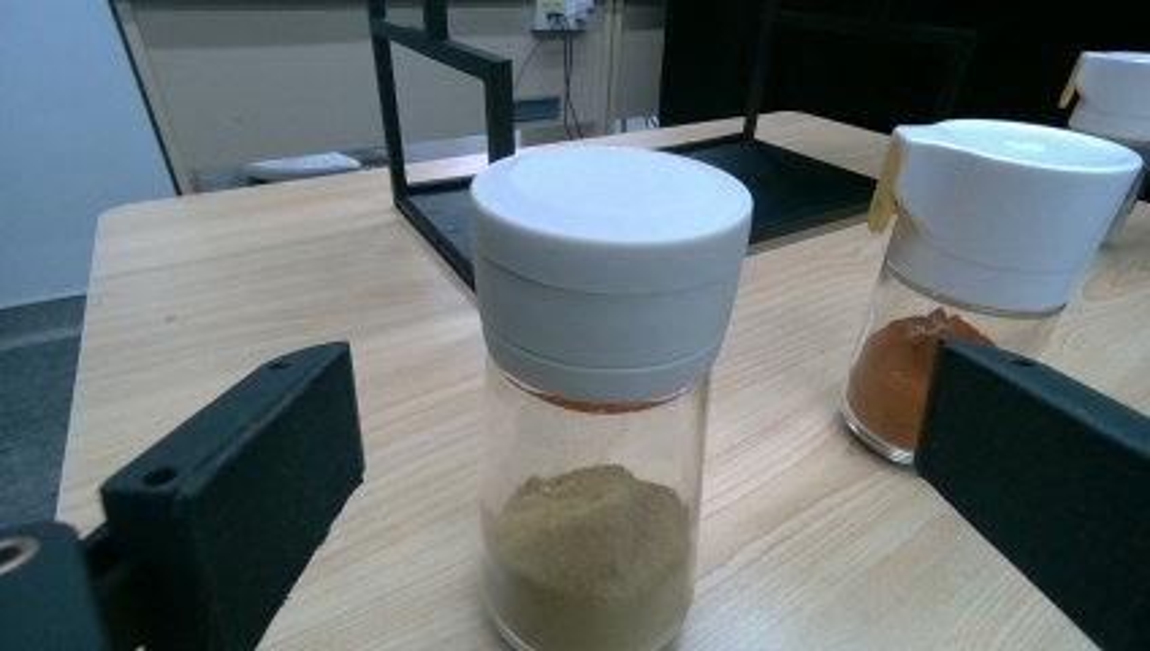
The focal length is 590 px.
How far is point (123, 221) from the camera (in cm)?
49.3
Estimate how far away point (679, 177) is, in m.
0.15
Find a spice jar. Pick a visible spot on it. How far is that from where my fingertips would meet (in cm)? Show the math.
Where the fingertips would meet: at (625, 365), depth ≈ 11.4 cm
Spice jar: at (611, 223), depth ≈ 12.2 cm
Forward = object depth - fingertip depth = 12.2 - 11.4 = 0.8 cm
Right of the fingertips ≈ -0.2 cm
Down from the fingertips ≈ -2.9 cm
Straight-line distance = √(forward² + right² + down²) = √(0.8² + (-0.2)² + (-2.9)²) = 3.0 cm
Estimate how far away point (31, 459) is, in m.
1.08
